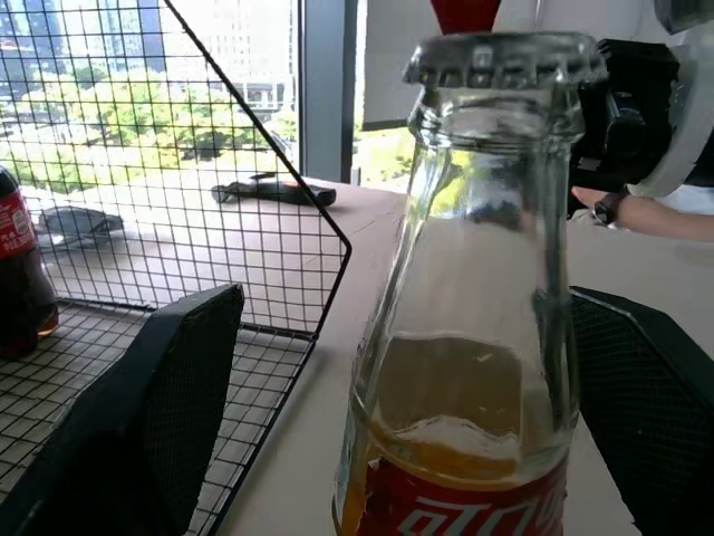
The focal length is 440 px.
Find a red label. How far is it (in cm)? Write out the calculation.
Position in the image: (459, 508)
Edges: (365, 496), (565, 496)
Span in pixels = 565 - 365 = 200 px
Actual span ~ 4.0 cm
Depth = focal length * actual span / span in pixels = 440 * 4.0 / 200 = 8.8 cm
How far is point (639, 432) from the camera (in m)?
0.068
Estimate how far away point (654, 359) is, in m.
0.066
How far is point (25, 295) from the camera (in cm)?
28.6
